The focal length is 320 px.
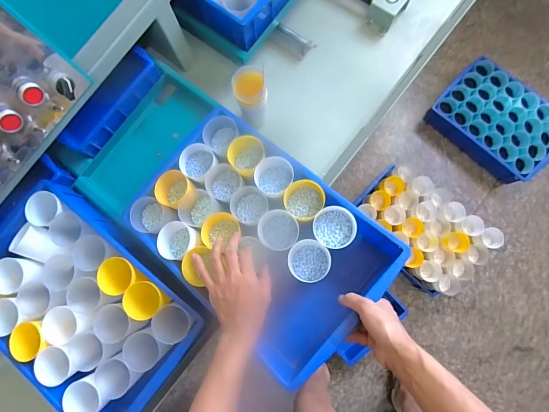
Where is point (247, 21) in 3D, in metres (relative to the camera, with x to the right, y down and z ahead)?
(-0.054, -0.360, 0.629)

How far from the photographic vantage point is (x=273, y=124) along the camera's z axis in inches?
31.51

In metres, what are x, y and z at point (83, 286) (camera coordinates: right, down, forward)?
(-0.332, 0.140, 0.536)

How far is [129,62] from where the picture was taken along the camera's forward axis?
2.015 ft

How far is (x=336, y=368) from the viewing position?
1169 millimetres

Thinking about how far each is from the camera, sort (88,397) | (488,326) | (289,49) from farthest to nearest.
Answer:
(488,326)
(289,49)
(88,397)

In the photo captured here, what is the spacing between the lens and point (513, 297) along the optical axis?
1.18 meters

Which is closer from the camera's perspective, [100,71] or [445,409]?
[445,409]

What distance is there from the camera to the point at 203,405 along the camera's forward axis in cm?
37.8

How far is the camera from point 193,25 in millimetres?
690

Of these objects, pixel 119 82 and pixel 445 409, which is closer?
pixel 445 409

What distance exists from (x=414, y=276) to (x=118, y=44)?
3.319 ft

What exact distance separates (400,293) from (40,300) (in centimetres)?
108.7

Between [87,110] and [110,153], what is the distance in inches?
4.39

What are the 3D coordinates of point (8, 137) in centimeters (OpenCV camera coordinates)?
(-35.0, -9.0, 39.8)

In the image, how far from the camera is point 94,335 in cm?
52.7

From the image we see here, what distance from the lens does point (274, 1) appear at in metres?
0.67

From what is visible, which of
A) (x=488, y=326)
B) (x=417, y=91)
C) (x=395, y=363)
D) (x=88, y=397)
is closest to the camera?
(x=395, y=363)

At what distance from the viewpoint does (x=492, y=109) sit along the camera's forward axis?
48.07 inches

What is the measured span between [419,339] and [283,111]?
92.1 centimetres

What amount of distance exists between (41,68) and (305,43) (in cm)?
54.2

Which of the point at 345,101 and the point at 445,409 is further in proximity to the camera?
the point at 345,101

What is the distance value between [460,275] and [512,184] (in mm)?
457
